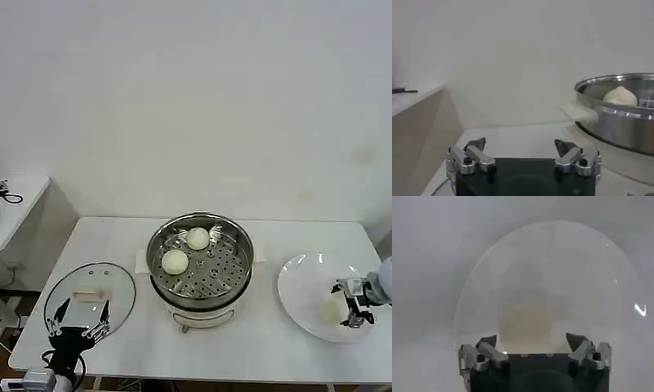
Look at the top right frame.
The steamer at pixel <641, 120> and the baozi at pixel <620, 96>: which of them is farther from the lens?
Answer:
The baozi
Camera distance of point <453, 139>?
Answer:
78.3 cm
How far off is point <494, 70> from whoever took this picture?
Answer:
70.0 cm
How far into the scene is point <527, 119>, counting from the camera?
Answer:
74.5 cm
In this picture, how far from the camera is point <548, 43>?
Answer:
67.0 cm
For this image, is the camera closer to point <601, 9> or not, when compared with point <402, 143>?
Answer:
Yes
